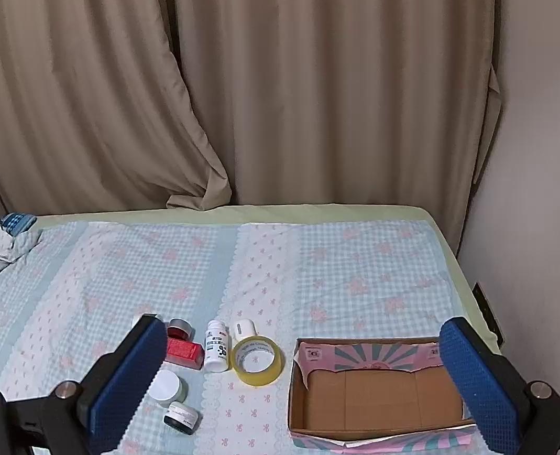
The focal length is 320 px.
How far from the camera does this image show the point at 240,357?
1.962 ft

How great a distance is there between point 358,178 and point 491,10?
703mm

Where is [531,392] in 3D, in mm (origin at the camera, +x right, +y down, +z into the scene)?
(67, 45, 57)

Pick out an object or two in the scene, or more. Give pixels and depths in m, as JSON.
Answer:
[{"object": "tape roll", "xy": [258, 359], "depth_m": 0.605}, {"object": "empty pink-patterned cardboard box", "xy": [374, 398], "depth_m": 0.502}]

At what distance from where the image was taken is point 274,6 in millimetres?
739

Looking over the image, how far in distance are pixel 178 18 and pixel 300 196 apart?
0.702 metres

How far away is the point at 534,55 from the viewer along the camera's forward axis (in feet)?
1.657

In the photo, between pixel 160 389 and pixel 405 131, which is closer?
pixel 160 389

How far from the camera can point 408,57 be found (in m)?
0.787

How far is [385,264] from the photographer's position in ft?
2.531

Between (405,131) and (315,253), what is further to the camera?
(405,131)

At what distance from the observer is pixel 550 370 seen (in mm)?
479

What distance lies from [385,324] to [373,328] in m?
0.028

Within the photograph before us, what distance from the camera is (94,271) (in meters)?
0.833

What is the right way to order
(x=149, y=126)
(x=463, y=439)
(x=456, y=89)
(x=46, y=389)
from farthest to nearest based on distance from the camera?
1. (x=149, y=126)
2. (x=456, y=89)
3. (x=46, y=389)
4. (x=463, y=439)

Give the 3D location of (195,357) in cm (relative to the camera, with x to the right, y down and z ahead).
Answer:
(-16.9, 25.4, 58.0)

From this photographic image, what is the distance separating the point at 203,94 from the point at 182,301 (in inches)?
23.52

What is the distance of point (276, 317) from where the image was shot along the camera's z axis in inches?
26.88
